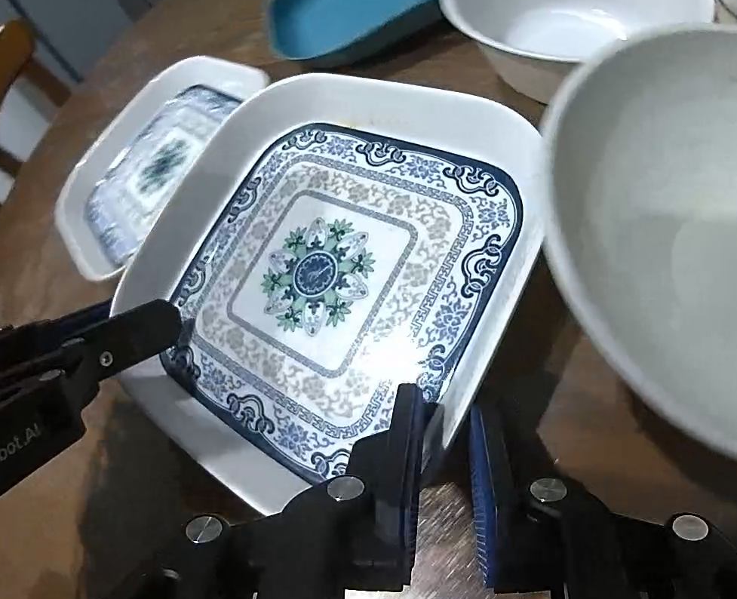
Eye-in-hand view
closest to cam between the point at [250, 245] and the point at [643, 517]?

The point at [643, 517]

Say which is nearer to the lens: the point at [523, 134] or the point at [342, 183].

The point at [523, 134]

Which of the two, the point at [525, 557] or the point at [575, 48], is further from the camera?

The point at [575, 48]

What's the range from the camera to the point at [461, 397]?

12.5cm

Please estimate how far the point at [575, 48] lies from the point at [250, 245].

17.7cm

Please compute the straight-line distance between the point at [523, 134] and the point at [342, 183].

7.0cm

